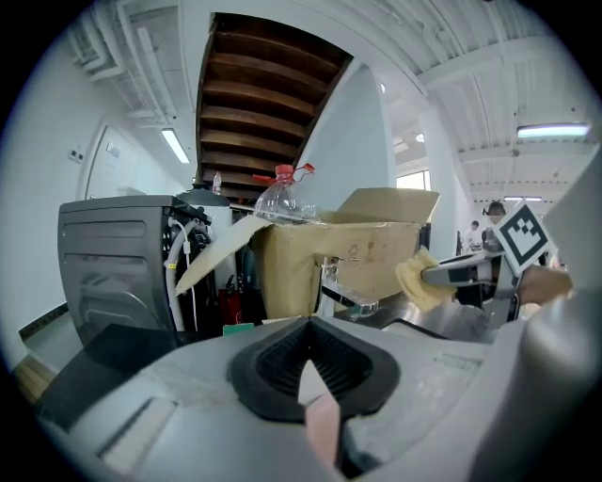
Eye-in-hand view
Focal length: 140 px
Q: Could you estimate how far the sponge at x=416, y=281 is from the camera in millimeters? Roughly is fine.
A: 196
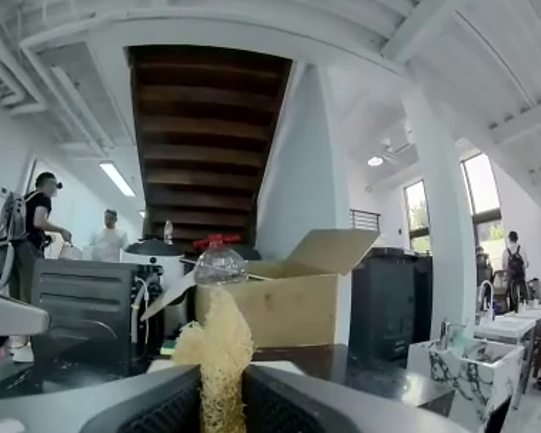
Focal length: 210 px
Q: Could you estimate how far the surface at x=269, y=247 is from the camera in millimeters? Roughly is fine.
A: 2227
